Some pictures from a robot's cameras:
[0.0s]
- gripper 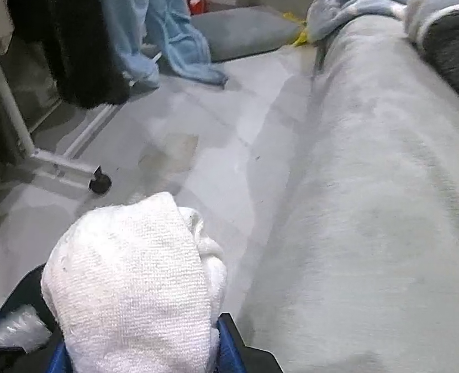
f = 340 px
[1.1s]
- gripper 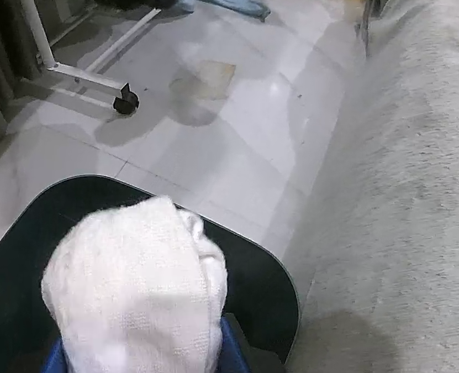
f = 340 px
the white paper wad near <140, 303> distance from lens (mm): 90
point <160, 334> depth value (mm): 89
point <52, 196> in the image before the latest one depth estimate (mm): 705
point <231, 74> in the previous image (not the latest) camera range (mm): 1102
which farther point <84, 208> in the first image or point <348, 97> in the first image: point <84, 208> in the first image
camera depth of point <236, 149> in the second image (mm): 639
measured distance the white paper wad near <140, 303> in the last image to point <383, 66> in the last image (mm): 418
